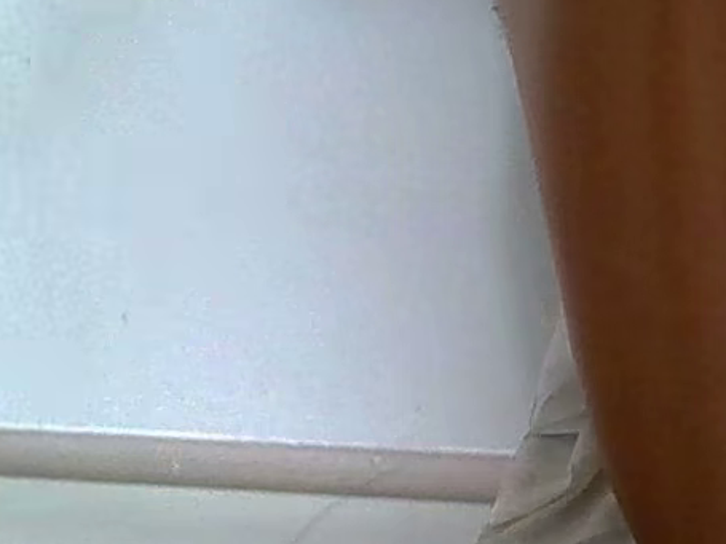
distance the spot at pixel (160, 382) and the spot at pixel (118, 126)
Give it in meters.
approximately 0.048 meters
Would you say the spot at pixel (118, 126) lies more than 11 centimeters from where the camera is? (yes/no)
yes
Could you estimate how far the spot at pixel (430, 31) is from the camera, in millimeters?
approximately 194 millimeters
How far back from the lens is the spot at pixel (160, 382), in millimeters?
approximately 202 millimeters
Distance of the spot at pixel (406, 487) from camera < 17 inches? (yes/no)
yes
